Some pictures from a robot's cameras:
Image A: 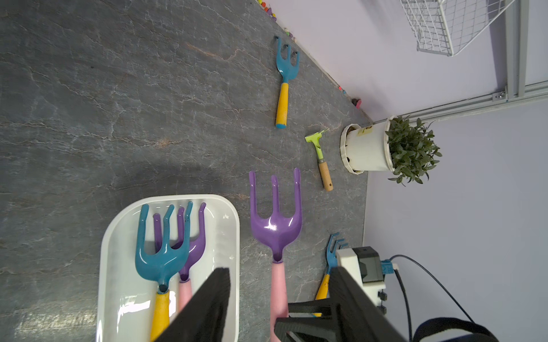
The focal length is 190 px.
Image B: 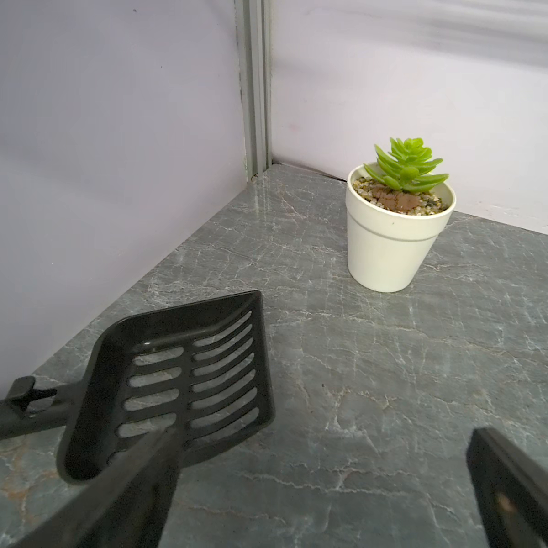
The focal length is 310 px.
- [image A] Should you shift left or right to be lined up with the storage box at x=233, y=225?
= left
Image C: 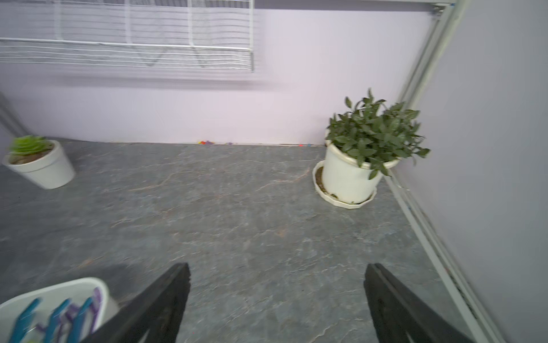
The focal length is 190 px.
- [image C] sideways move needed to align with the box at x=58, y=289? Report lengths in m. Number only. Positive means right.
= -0.332
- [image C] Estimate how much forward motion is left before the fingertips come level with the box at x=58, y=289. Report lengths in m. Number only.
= 0.119
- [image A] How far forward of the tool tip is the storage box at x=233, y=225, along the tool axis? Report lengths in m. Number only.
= 0.175
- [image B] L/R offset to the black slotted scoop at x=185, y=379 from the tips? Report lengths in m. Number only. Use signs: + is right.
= -0.093
